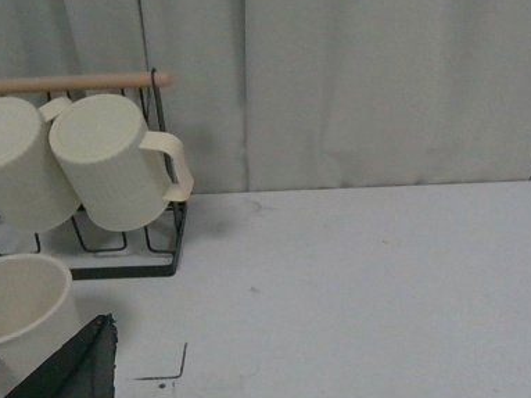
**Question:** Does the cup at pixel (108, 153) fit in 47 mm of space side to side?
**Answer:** no

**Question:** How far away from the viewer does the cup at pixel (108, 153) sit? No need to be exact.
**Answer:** The cup at pixel (108, 153) lies at roughly 42 cm from the camera.

